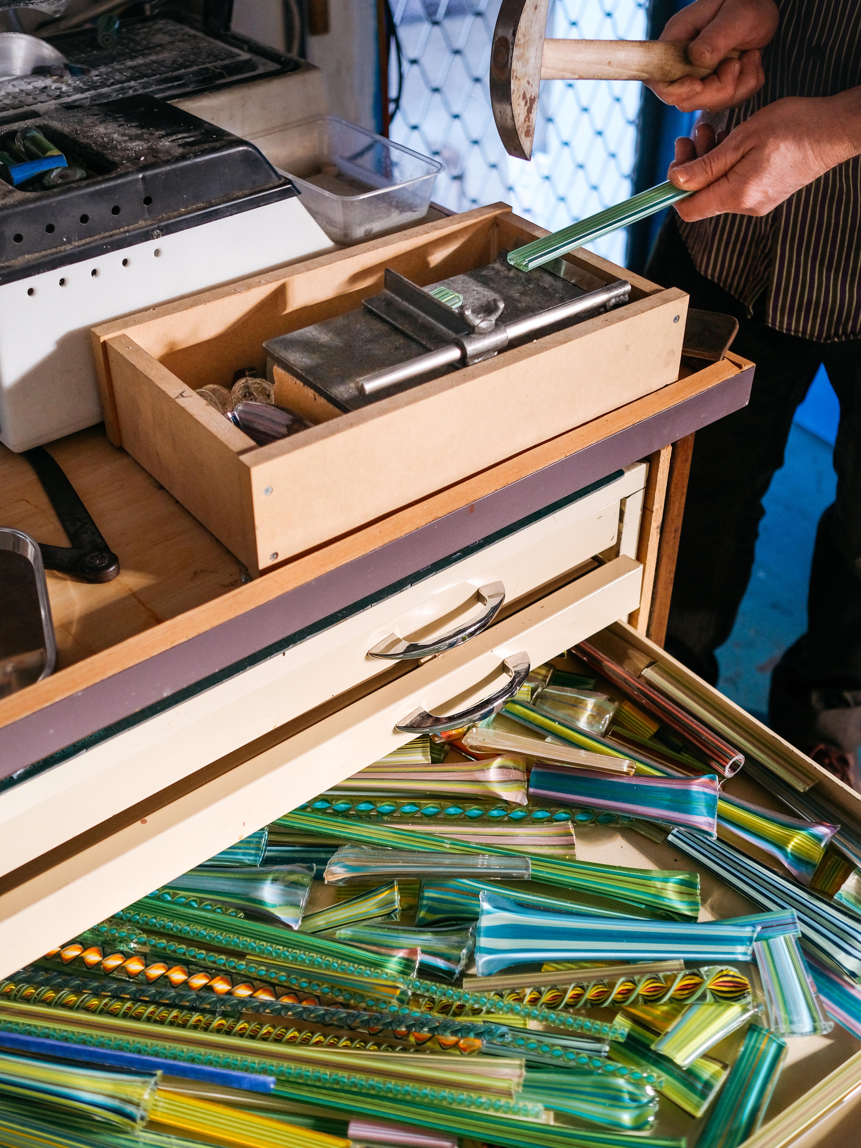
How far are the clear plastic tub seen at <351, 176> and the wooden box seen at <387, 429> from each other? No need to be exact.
~0.48 metres
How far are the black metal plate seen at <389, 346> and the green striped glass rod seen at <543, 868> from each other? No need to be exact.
~0.40 metres
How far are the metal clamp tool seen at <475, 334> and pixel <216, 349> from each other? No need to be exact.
~0.20 metres
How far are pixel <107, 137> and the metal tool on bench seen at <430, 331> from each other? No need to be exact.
~0.28 metres
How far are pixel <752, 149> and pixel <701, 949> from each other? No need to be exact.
~0.60 metres
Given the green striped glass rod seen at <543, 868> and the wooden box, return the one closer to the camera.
the wooden box
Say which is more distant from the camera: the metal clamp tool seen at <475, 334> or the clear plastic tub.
the clear plastic tub
